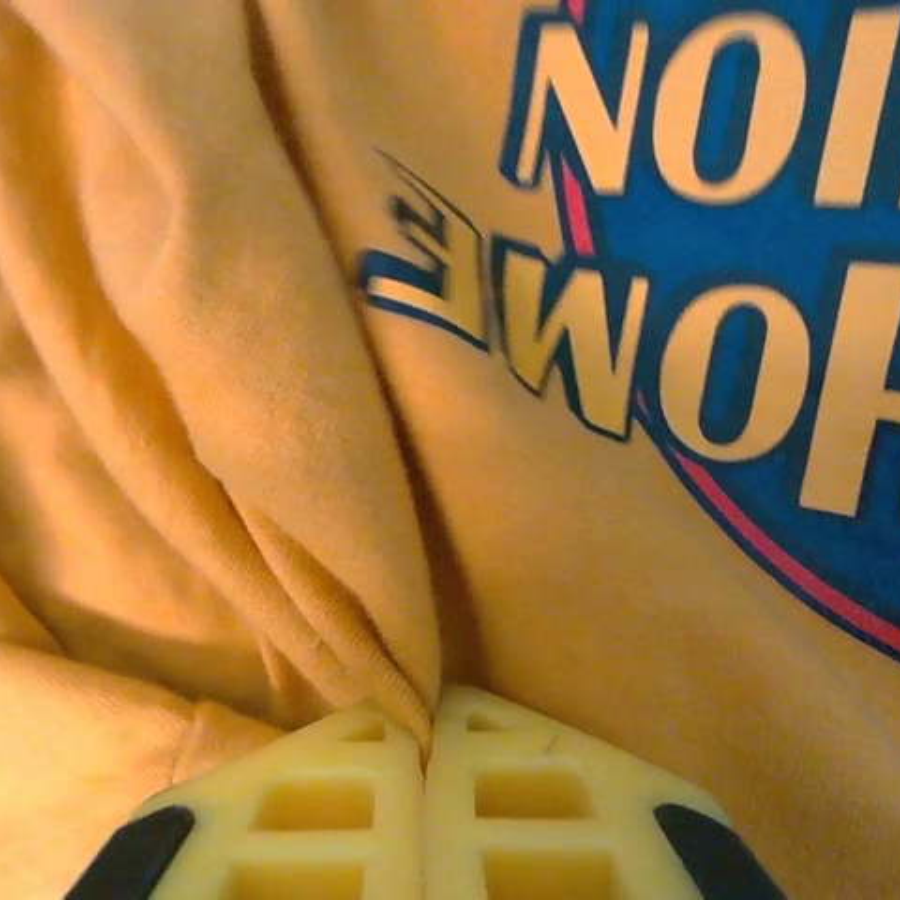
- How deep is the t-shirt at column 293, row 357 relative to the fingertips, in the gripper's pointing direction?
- 1.2 cm.
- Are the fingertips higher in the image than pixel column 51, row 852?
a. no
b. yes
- b
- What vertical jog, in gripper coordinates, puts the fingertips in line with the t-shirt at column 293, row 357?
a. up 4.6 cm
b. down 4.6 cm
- a
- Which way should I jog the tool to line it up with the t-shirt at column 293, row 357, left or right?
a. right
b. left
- b
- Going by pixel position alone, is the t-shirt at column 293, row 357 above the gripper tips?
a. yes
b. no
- a
